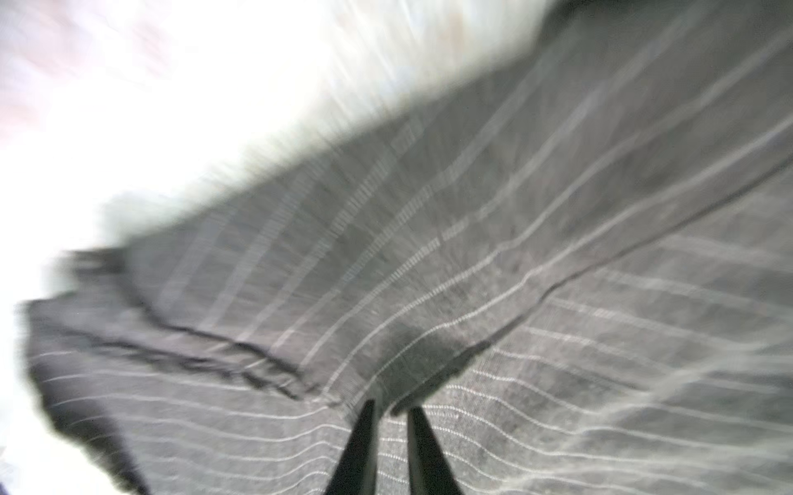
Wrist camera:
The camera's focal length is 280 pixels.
[request] The striped cloth @ (477,298) is on the left or the right of the end effector?
[reply] Right.
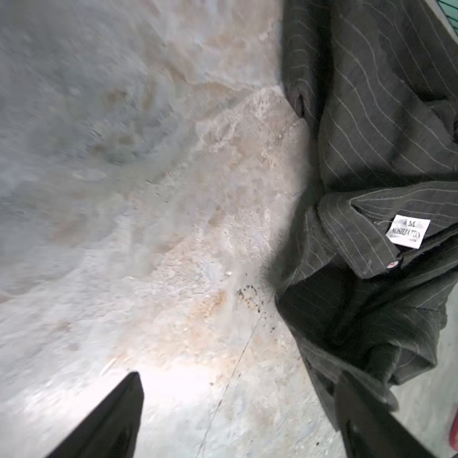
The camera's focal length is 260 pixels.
[request] The striped cloth @ (423,151) is on the left or the right of the end effector?
[reply] Right.
